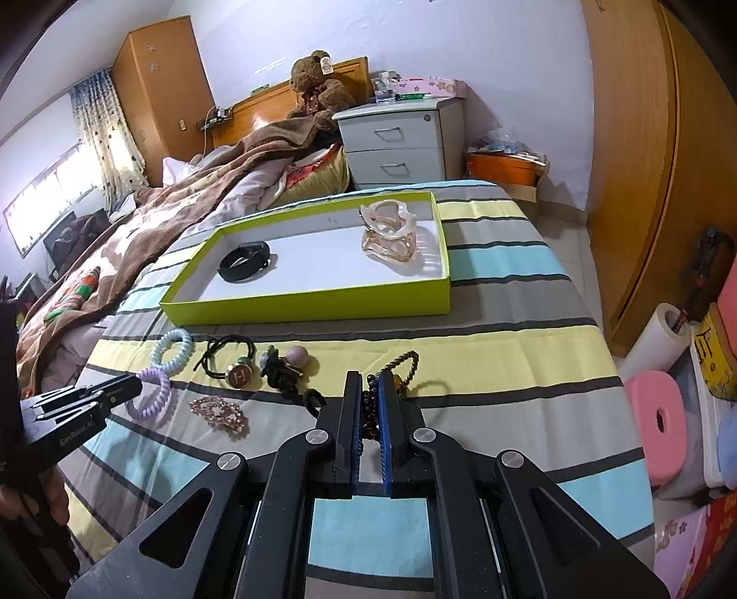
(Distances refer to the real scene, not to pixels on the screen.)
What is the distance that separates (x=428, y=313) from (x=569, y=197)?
4.421 feet

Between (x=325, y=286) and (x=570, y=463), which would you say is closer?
(x=570, y=463)

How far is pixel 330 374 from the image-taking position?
18.0 cm

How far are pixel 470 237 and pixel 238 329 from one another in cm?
23.3

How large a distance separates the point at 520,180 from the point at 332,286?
1057 millimetres

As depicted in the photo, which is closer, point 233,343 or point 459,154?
point 233,343

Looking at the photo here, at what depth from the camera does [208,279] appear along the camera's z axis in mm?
301

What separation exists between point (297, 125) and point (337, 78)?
34.5 cm

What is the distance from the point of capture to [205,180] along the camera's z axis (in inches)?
40.22

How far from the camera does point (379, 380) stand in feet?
0.368

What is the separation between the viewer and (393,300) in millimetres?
191

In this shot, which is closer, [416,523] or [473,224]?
[416,523]

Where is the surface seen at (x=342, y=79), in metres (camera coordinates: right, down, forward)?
(-0.116, -1.097, 1.021)

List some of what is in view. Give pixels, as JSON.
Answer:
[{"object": "dark bead chain", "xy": [392, 368]}]

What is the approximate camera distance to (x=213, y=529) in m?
0.040

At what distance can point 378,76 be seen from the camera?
1036 millimetres

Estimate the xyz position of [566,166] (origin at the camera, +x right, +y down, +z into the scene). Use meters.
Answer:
(0.907, -0.651, 0.927)

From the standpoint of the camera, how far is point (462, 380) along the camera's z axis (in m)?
0.157
